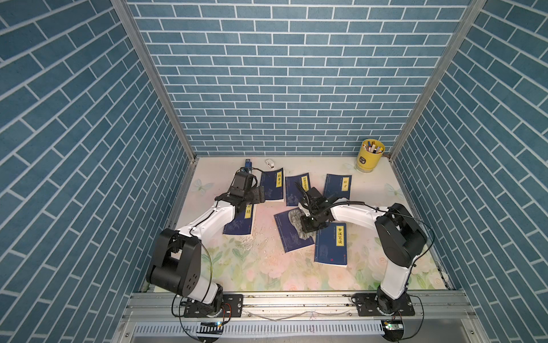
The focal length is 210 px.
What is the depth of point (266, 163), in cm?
117.7
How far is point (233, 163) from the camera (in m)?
1.205
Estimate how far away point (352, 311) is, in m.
0.743
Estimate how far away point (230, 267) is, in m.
0.843
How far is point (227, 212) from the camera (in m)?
0.594
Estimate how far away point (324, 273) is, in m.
0.830
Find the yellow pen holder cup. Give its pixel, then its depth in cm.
(368, 158), 108.7 cm
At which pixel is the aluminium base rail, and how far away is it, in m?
(299, 318), 0.729 m
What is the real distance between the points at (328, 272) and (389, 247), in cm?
39.4
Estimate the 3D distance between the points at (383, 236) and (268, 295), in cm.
50.9
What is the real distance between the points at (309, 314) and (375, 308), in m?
0.237
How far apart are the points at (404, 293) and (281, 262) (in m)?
0.434
